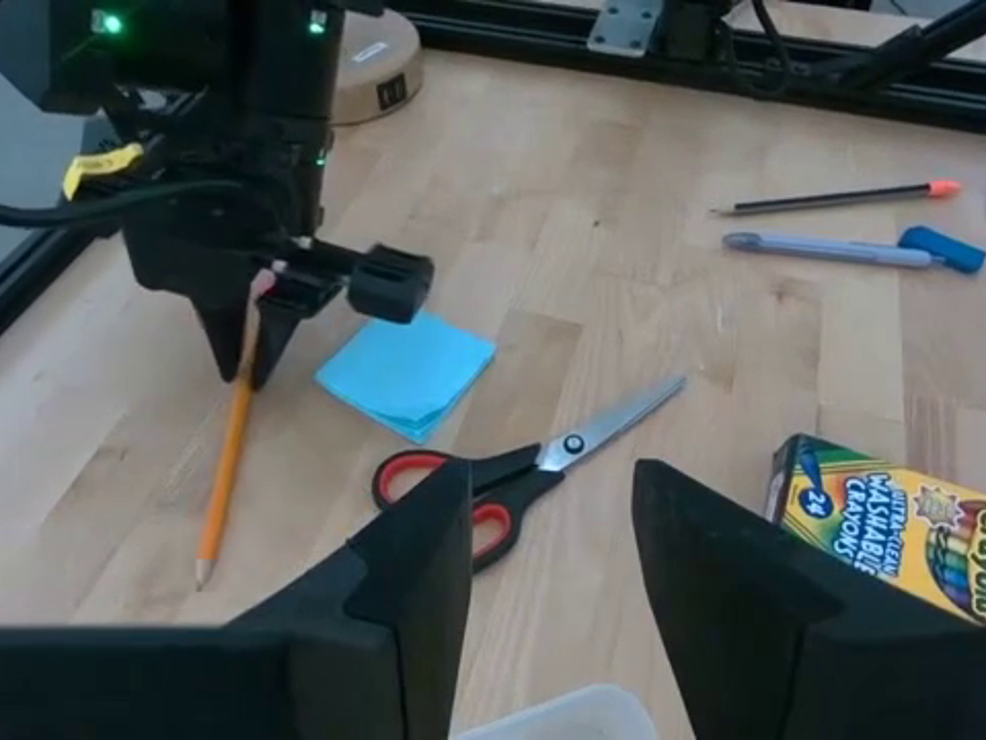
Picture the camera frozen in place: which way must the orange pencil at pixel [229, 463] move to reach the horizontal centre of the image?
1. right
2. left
1
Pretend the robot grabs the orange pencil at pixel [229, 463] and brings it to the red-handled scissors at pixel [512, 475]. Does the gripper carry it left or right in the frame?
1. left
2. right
2
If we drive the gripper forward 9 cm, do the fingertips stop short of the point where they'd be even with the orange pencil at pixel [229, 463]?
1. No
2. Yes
2
